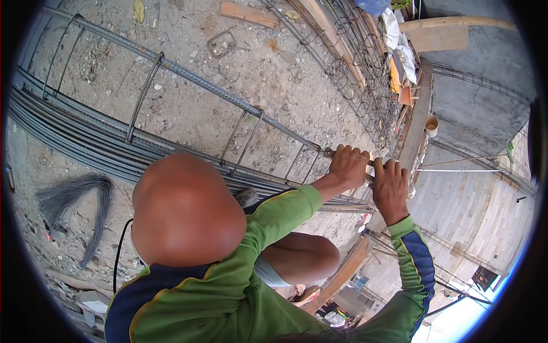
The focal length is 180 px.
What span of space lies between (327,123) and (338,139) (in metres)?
0.161

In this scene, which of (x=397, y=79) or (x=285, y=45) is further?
(x=397, y=79)

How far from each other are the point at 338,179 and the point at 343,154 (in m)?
0.070

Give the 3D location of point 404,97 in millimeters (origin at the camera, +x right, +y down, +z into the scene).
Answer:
(1378, -499, 1434)

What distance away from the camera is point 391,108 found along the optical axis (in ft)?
4.508

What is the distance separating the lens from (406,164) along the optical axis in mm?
1873

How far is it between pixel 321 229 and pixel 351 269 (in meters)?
1.474

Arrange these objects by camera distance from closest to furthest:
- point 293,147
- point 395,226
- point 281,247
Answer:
point 395,226 < point 281,247 < point 293,147

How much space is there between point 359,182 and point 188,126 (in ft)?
1.659

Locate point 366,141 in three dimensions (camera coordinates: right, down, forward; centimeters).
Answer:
(76.7, -2.0, 130.8)

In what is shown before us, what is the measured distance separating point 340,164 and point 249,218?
0.251 m

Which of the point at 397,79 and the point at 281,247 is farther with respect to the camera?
the point at 397,79

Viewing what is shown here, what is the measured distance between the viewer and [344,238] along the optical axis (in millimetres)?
1693

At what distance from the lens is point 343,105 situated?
1000 millimetres

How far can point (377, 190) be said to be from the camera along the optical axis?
0.340 meters

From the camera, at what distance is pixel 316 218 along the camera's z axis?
1102 millimetres

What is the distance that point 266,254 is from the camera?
1.348ft

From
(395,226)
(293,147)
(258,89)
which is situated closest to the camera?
(395,226)

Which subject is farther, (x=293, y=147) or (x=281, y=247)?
(x=293, y=147)

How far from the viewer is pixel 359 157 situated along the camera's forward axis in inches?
14.97

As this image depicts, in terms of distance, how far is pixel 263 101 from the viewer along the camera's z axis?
2.145ft

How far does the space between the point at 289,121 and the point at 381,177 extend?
491mm

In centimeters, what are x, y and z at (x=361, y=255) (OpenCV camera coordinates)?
(121.0, 154.0, 185.0)
